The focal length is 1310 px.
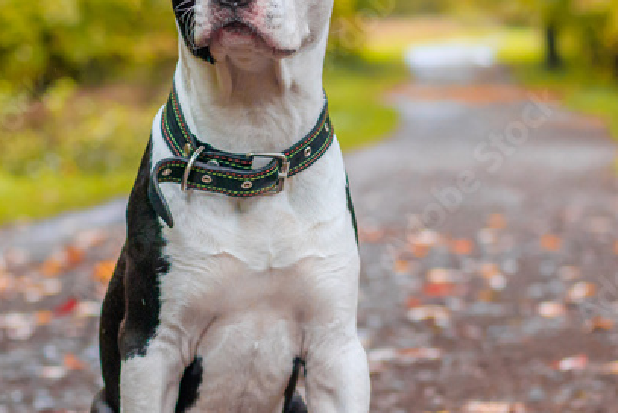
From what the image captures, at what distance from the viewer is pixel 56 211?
505 inches

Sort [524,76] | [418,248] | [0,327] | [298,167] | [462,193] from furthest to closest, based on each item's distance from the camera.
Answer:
[524,76], [462,193], [418,248], [0,327], [298,167]

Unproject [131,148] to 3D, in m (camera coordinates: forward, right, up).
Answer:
(15.57, -2.11, 0.69)

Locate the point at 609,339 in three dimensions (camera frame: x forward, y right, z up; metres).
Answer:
(7.12, 1.63, -0.72)

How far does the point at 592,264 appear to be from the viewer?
9571mm

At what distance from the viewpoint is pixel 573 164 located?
17.1m

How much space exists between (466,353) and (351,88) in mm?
25540

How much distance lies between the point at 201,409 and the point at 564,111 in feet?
83.3

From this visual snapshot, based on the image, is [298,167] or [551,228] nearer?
[298,167]

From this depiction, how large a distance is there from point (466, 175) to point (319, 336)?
1285 centimetres

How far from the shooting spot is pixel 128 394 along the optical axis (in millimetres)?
3144

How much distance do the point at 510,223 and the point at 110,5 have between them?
7.68 meters

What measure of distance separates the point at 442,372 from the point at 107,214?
6668 mm

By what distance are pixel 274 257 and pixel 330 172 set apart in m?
0.29

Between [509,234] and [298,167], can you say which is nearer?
[298,167]

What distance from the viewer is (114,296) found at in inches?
133

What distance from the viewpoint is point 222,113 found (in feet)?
10.5

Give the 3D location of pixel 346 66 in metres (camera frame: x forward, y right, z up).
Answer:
(42.60, 1.23, 4.55)

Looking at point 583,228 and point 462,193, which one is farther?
point 462,193

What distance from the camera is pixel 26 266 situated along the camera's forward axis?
989cm

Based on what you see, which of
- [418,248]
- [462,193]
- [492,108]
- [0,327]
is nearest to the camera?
[0,327]

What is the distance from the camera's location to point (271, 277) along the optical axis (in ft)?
10.2

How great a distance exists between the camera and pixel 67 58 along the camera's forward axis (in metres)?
18.8
